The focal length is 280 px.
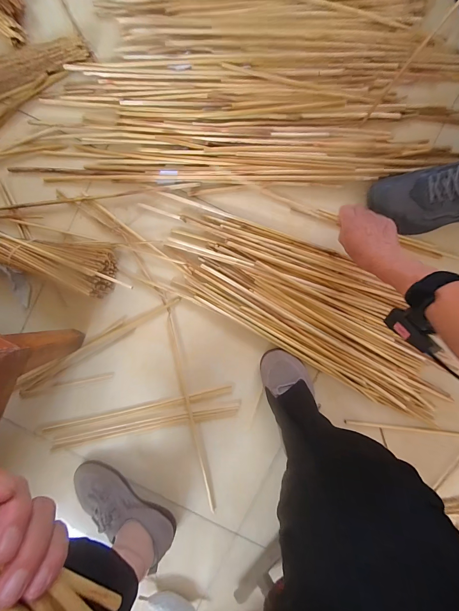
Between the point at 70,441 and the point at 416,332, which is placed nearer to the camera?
the point at 416,332

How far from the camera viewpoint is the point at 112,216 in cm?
58.5

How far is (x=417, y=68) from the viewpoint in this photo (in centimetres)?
56.9

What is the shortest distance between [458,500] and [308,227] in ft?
2.16

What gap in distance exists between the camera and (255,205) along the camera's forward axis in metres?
0.57

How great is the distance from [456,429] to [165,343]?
2.025 feet

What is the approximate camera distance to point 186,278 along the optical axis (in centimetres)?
58.0

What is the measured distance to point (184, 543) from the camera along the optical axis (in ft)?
2.13

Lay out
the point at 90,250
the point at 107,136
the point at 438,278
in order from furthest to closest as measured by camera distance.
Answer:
the point at 107,136 > the point at 90,250 > the point at 438,278

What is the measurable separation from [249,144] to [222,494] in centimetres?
72.1

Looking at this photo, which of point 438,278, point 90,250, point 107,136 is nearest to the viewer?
point 438,278

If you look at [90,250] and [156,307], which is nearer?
[90,250]

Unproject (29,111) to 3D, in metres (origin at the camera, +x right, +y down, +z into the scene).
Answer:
(-0.413, -0.401, 0.581)

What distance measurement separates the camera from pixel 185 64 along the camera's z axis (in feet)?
1.84

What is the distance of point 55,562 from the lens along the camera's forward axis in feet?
0.59

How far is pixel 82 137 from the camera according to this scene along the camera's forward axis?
587 millimetres

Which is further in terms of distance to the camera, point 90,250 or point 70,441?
point 70,441

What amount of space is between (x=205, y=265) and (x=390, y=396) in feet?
1.51

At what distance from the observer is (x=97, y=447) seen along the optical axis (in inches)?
24.33

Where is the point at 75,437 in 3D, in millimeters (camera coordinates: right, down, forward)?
(-334, 285, 607)

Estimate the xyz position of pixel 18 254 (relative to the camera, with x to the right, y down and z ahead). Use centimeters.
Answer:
(-40.6, -9.8, 54.0)

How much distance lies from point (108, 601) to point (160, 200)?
1.896 ft

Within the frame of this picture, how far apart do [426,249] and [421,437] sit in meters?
0.39
